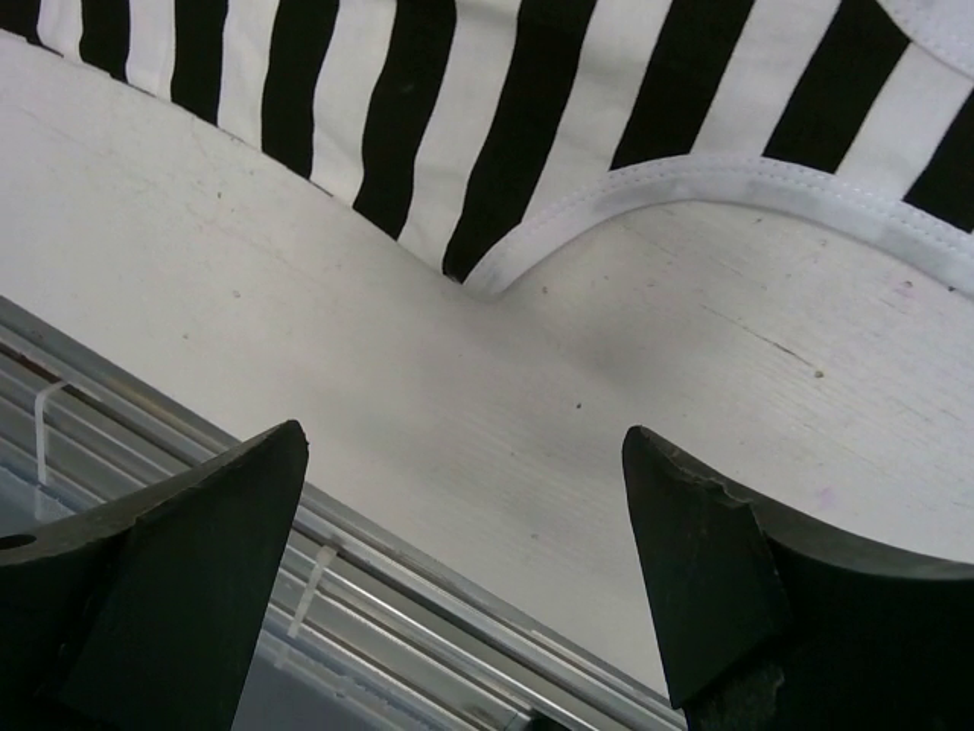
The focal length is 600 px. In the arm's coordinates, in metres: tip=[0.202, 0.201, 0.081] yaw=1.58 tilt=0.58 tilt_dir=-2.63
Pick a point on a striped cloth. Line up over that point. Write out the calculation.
Striped cloth: at (484, 128)
Where the gripper would land: (530, 351)
Gap right in the image ≈ -0.016 m
Gap up in the image ≈ 0.073 m
Image right, in the arm's axes = (cos(yaw), sin(yaw)) = (cos(1.58), sin(1.58)) = (-0.009, 1.000)
Image up, in the arm's axes = (-sin(yaw), cos(yaw)) = (-1.000, -0.009)
Move = gap right × image right + gap up × image up = -0.016 × (-0.009, 1.000) + 0.073 × (-1.000, -0.009) = (-0.073, -0.017) m
Goal = tip + move = (0.202, 0.201) + (-0.073, -0.017) = (0.129, 0.184) m
Length of the move = √((-0.073)² + (-0.017)²) = 0.075 m
Lined up before moving (within 0.02 m)? 0.075 ≥ 0.02, so no
